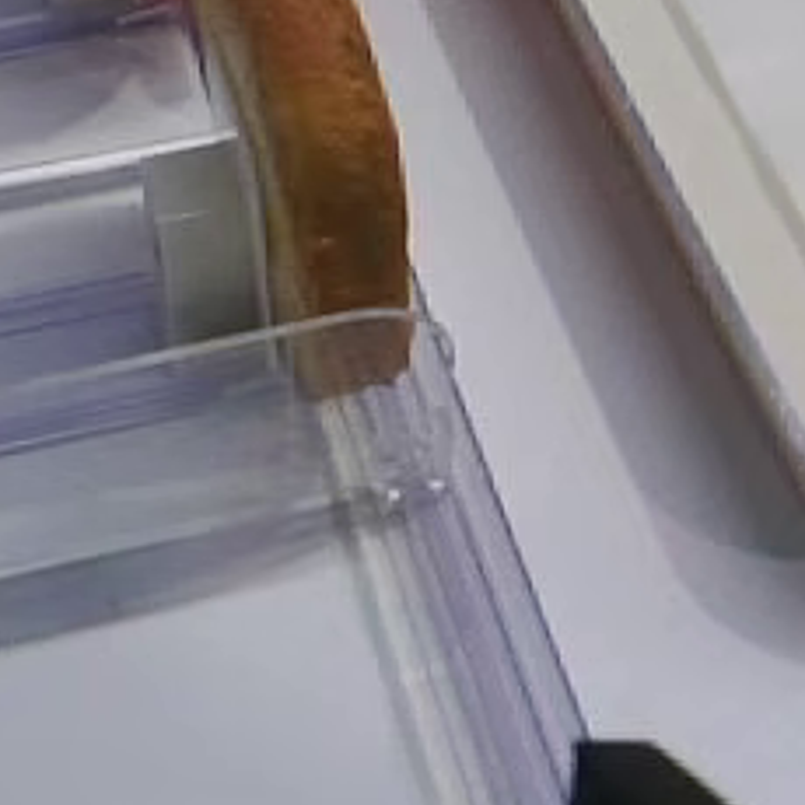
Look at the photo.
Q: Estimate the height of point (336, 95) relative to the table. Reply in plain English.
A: It's 8.9 cm up.
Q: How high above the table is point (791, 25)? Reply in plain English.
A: Its height is 0.0 cm.
